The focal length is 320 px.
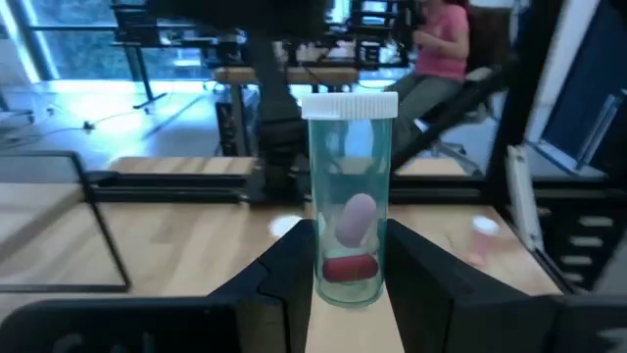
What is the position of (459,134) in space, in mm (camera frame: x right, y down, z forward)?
(1296, -404, 2862)

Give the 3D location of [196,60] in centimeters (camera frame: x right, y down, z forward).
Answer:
(-146.2, -144.6, 383.4)

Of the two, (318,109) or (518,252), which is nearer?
(318,109)

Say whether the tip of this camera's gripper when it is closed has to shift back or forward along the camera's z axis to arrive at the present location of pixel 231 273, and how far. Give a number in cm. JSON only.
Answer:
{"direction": "forward", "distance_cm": 29.4}

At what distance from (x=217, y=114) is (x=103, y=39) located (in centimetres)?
261.1

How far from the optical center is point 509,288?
0.062 metres

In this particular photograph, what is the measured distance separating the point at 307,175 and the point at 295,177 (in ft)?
0.075

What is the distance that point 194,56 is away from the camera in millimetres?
3812

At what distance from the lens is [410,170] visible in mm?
641

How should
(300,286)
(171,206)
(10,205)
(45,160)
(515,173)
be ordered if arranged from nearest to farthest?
(300,286)
(10,205)
(45,160)
(515,173)
(171,206)

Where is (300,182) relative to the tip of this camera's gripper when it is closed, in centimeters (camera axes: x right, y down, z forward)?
(-3.8, -1.3, 43.4)

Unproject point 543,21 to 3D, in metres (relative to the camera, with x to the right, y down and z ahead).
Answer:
(0.287, -0.201, 0.398)

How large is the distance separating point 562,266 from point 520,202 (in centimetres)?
22.0

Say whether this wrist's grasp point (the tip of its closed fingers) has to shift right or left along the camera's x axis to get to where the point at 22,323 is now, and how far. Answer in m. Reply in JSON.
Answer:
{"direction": "left", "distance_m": 0.044}

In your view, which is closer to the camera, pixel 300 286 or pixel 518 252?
pixel 300 286

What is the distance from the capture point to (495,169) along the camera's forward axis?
50.7cm

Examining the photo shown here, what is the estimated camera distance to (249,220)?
1.656ft

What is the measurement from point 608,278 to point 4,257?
2.797 feet

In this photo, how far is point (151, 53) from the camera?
3786 mm

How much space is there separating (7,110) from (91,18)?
4.574ft

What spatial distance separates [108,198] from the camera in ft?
1.820

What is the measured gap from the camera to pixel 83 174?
305 mm

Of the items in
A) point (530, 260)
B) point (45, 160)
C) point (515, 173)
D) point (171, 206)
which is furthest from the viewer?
point (171, 206)

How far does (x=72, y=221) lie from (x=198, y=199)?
0.648 ft

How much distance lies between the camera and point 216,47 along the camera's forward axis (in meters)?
3.775

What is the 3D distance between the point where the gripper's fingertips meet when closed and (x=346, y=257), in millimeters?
18

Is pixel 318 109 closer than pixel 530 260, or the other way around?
pixel 318 109
